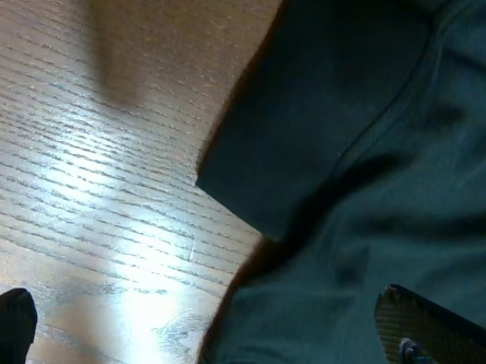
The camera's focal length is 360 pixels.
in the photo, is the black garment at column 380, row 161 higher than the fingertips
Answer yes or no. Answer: Yes.
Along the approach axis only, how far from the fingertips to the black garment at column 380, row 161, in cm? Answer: 10.2
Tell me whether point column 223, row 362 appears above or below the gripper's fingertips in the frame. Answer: Below.
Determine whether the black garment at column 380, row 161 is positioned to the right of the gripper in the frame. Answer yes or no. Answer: Yes.
